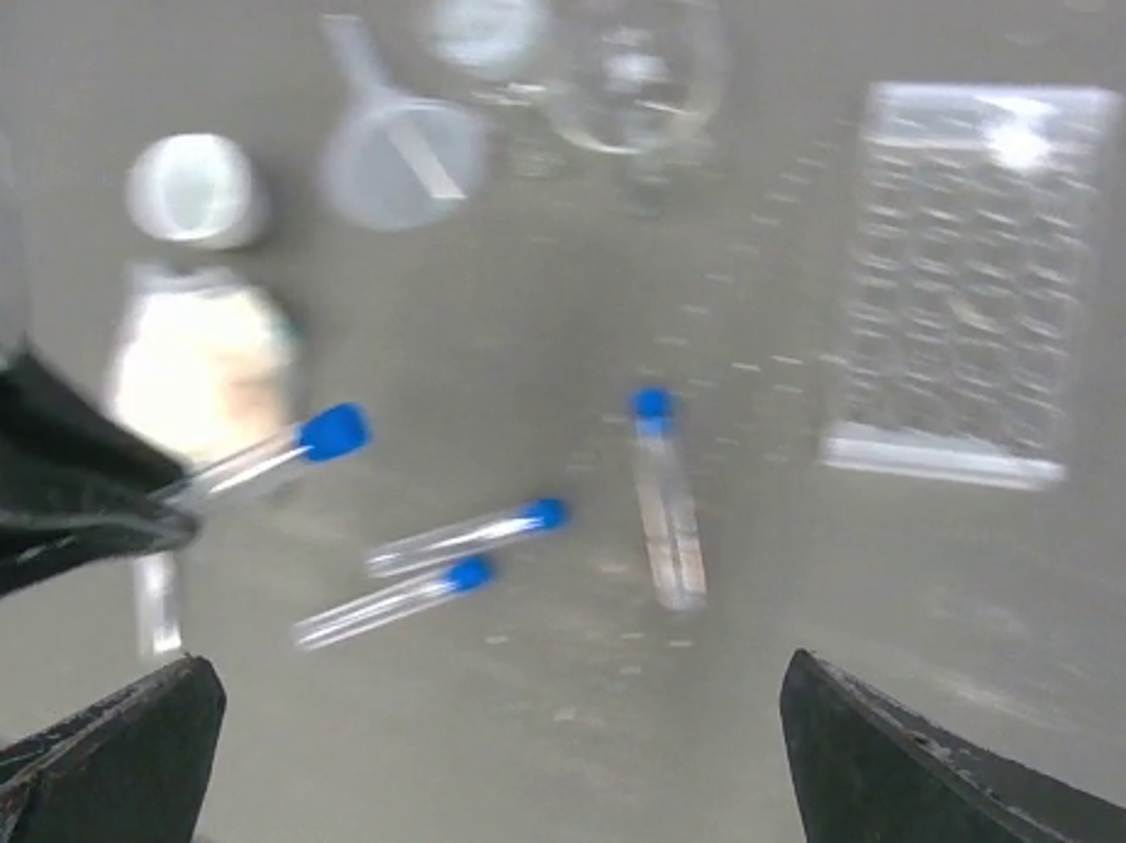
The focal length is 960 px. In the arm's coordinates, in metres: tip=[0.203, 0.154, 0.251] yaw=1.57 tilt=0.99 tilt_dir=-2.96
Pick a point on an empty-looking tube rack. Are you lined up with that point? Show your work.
Empty-looking tube rack: at (971, 283)
Spot straight below the gripper: (664, 651)
Offset right in the image ≈ 0.117 m
Offset up in the image ≈ 0.138 m
Image right, in the arm's axes = (cos(yaw), sin(yaw)) = (cos(1.57), sin(1.57)) = (0.001, 1.000)
Image up, in the arm's axes = (-sin(yaw), cos(yaw)) = (-1.000, 0.001)
Move = offset right × image right + offset up × image up = 0.117 × (0.001, 1.000) + 0.138 × (-1.000, 0.001) = (-0.138, 0.117) m
New position = tip + move = (0.203, 0.154) + (-0.138, 0.117) = (0.065, 0.271) m
Length of the move = √((-0.138)² + 0.117²) = 0.181 m
Lined up (within 0.02 m)? 0.181 ≥ 0.02, so no
